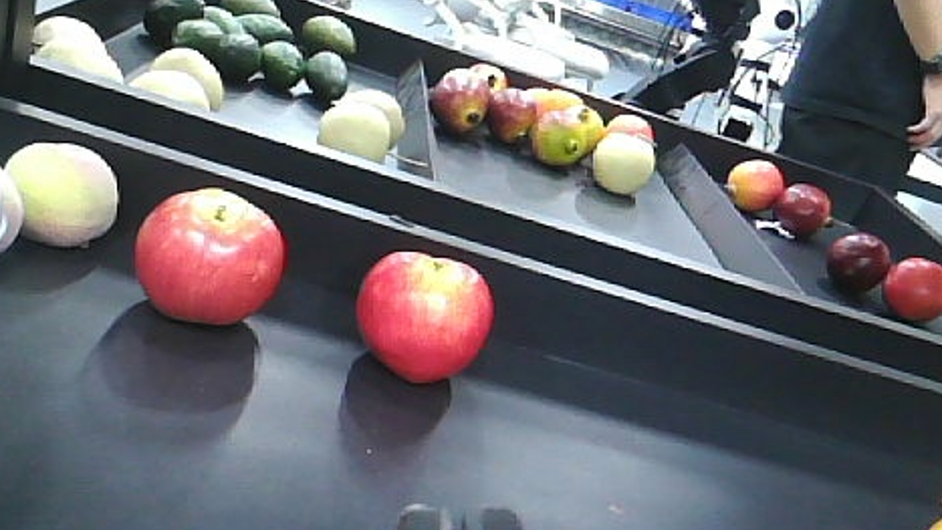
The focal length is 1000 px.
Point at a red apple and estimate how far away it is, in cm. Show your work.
Location: (208, 248)
Endpoints: (136, 255), (285, 255)
Size in pixels = 285 − 136 = 149 px
Actual size ≈ 9.9 cm
Distance from the camera = focal length × actual size / size in pixels = 1000 × 9.9 / 149 = 66.4 cm
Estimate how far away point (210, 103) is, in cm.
103.6
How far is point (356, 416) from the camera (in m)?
0.667
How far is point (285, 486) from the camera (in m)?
0.575
